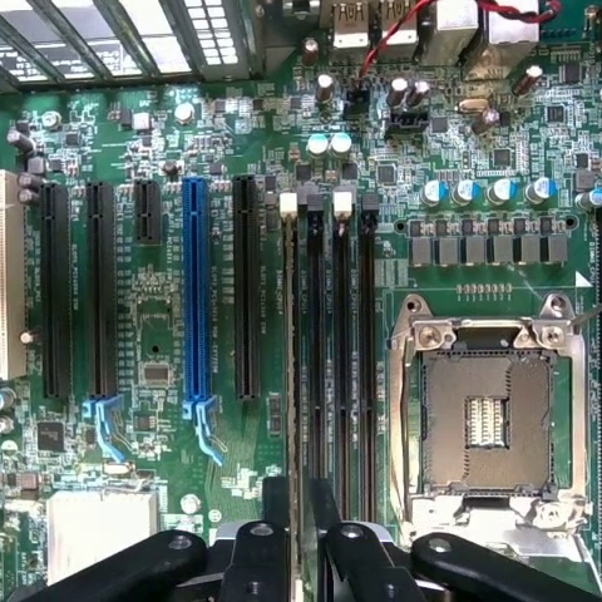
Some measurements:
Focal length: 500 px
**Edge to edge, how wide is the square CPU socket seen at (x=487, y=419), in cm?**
It's about 4.9 centimeters across.

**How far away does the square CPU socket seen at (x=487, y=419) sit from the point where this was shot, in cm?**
Looks like 19.8 centimeters.

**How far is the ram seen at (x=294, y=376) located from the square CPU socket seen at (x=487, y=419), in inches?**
Around 3.1 inches.

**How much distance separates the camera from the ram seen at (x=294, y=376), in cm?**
The ram seen at (x=294, y=376) sits about 20.3 centimeters away.

